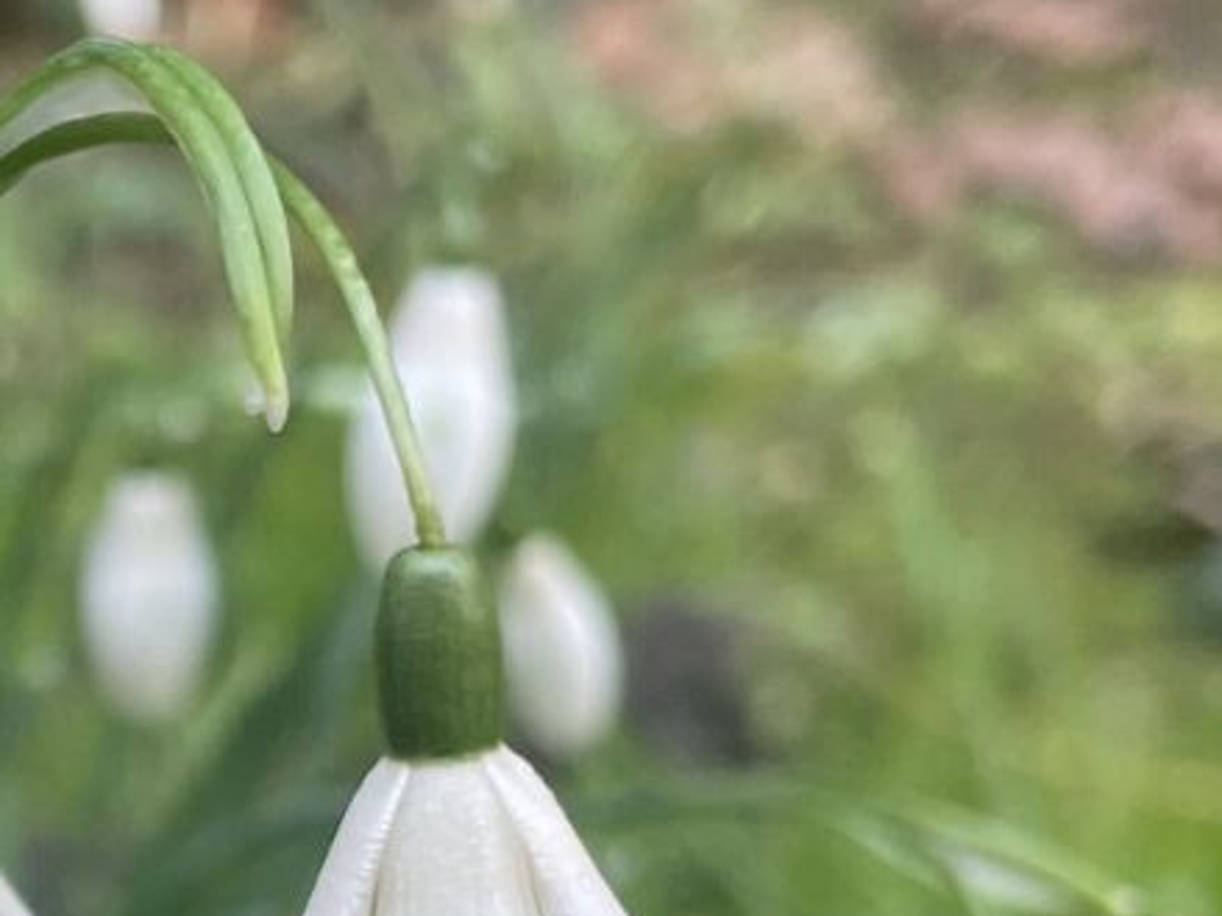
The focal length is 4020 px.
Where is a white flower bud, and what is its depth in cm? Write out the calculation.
Position in the image: (443, 413)
Edges: (399, 555), (474, 265)
Apparent size = √((474 - 399)² + (555 - 265)²) = 300 px
True size ≈ 1.7 cm
Depth = focal length × true size / apparent size = 4020 × 1.7 / 300 = 22.8 cm
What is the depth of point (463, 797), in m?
0.125
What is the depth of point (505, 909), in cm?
12.6
